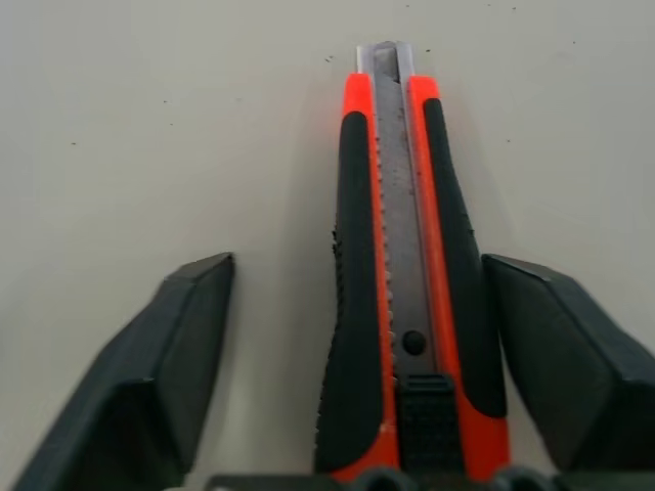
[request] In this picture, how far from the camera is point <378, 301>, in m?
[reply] Depth: 0.082m.
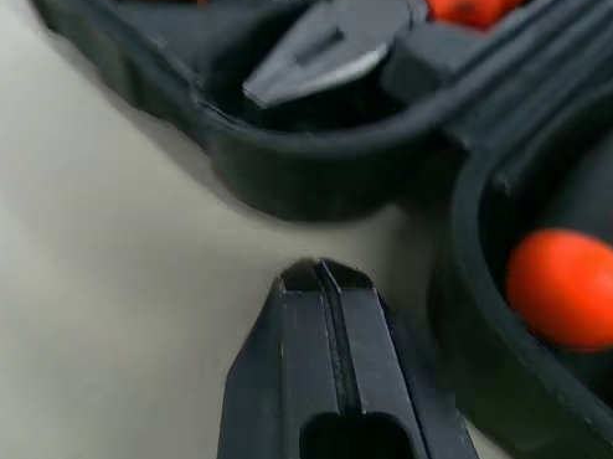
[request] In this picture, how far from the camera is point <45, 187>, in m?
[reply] Depth: 0.112m.
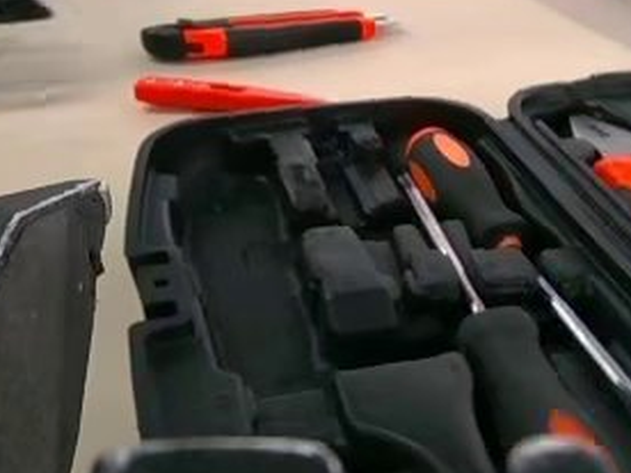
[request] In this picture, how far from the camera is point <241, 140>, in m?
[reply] Depth: 0.349m.
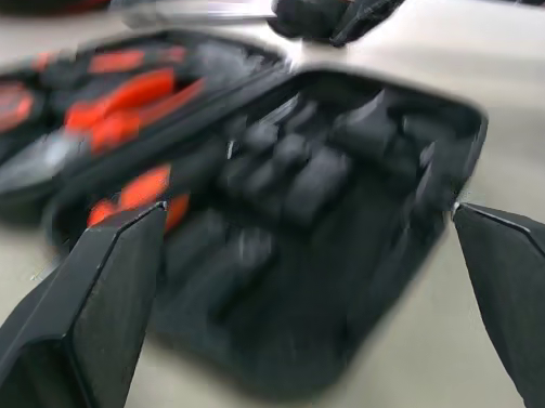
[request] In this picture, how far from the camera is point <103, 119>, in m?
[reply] Depth: 0.242m.
